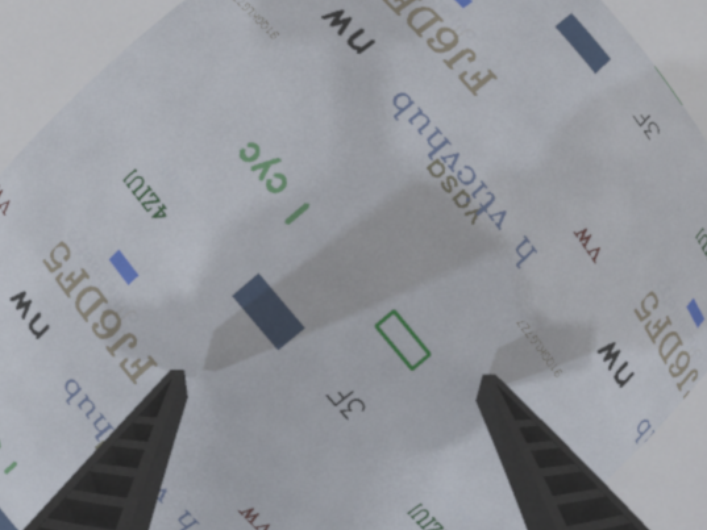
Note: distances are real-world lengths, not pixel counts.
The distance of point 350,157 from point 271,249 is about 34 millimetres.
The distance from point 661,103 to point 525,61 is 54 millimetres.
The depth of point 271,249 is 136 millimetres.
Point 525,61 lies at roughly 139 millimetres from the camera.
